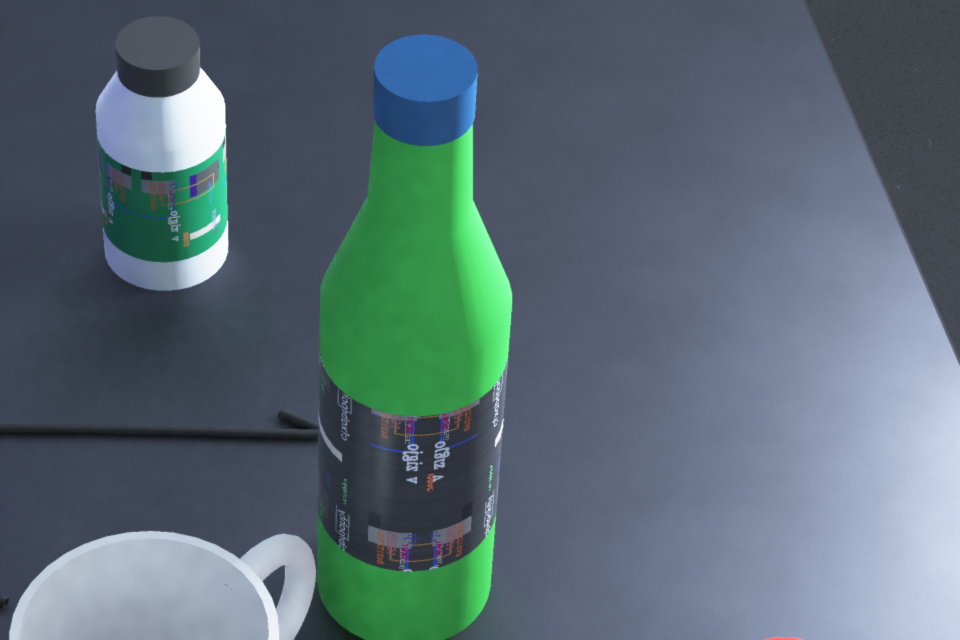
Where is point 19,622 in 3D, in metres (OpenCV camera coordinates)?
(-0.139, 0.091, 0.876)

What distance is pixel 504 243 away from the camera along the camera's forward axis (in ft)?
3.687

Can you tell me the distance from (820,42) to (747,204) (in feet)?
0.356

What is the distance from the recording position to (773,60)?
1209 millimetres

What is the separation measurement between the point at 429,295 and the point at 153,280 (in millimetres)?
244

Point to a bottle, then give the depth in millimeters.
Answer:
[162, 159], 1050 millimeters

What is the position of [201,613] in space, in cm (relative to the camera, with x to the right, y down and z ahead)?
(-8.9, 9.3, 92.3)

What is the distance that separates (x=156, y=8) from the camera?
1214mm

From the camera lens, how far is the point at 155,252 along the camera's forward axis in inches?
42.63

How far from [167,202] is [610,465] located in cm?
18.9

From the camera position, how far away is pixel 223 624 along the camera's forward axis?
0.921 metres

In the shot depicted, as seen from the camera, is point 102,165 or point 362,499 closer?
point 362,499

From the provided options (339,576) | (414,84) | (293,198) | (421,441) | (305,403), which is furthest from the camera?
(293,198)

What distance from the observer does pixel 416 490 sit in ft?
3.036

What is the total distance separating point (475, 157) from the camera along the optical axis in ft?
3.799

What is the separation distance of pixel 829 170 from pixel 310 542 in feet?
0.933

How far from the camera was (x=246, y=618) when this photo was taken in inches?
35.72

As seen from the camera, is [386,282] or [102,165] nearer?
[386,282]
